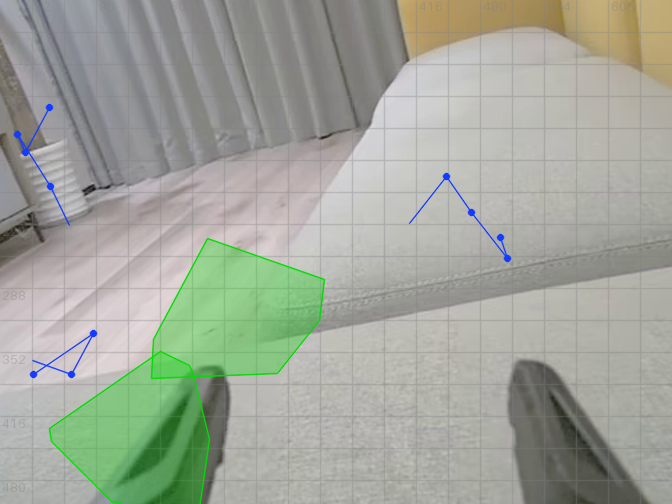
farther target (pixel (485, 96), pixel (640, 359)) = pixel (485, 96)
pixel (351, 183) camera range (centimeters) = 96.1
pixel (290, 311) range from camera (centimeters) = 65.9
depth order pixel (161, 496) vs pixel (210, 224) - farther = pixel (210, 224)
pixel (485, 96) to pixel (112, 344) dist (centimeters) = 104.0
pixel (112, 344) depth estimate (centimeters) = 167.7
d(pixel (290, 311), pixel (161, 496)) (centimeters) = 58.1
